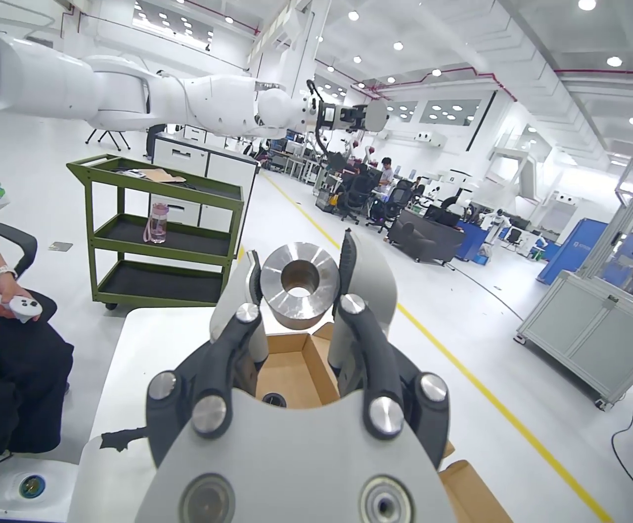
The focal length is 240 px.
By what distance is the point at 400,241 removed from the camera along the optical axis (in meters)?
3.418

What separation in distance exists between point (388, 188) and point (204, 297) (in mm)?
3771

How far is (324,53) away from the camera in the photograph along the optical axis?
212.85 inches

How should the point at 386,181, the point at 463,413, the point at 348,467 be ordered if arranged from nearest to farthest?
the point at 348,467 < the point at 463,413 < the point at 386,181

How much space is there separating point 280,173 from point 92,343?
5.247 m

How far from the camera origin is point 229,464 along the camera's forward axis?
48 millimetres

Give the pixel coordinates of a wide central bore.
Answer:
[298, 292]

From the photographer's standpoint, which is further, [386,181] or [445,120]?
[445,120]

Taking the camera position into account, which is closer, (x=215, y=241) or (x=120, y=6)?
(x=215, y=241)

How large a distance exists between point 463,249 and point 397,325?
8.391 feet

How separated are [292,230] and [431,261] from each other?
2067mm

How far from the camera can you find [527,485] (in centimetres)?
90.2

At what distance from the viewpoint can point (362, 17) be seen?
383.7 centimetres

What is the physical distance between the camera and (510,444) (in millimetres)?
1079

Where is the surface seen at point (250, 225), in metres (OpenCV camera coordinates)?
(-0.678, -0.308, 2.760)

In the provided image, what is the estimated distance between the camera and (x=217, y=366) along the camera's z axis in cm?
6.8

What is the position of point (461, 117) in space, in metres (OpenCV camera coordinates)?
(3.336, -2.908, 4.880)

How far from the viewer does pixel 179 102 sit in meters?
0.422
